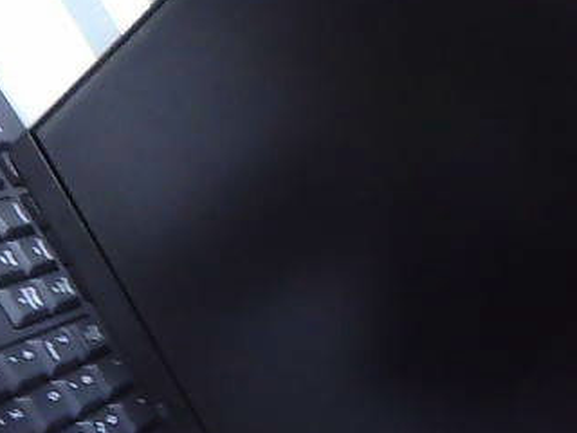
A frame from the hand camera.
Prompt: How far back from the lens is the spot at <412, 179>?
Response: 0.222 meters

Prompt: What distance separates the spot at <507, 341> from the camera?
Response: 0.214 meters

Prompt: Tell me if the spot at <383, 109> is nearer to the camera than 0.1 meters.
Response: no

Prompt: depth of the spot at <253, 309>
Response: 0.252 meters

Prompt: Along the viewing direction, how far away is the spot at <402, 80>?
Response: 0.220 meters

